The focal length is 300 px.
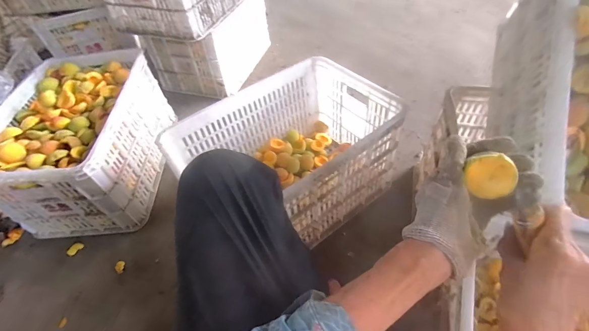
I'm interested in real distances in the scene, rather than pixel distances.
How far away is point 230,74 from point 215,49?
142 millimetres

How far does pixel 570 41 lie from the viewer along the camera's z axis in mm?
424

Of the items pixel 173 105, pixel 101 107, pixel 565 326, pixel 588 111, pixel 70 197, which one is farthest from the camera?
pixel 173 105

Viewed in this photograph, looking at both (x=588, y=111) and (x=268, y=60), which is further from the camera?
(x=268, y=60)

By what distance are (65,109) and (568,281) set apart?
41.90 inches

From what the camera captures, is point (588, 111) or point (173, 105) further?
point (173, 105)

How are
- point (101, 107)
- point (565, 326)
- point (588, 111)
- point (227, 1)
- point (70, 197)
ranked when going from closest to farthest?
1. point (565, 326)
2. point (588, 111)
3. point (70, 197)
4. point (101, 107)
5. point (227, 1)

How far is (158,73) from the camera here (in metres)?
1.182

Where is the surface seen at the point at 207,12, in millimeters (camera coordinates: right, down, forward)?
(-279, -490, 951)

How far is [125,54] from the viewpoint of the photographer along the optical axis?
113.6cm

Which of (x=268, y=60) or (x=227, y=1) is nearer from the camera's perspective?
(x=227, y=1)

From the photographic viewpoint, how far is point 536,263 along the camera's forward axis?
0.259 m

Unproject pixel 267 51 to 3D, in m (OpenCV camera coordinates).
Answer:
(-0.123, -0.519, 1.347)

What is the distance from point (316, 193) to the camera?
0.637 metres

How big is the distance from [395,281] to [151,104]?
3.046ft

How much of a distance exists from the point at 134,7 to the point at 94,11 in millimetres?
527

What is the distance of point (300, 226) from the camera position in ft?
2.211

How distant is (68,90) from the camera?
86.3cm

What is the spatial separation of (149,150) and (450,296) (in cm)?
84.7

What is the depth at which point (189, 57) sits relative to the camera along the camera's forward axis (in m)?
1.097

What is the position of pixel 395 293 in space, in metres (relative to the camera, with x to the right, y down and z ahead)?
(0.097, 0.123, 0.284)

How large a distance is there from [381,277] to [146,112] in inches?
34.36

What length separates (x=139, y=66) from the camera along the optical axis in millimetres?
917
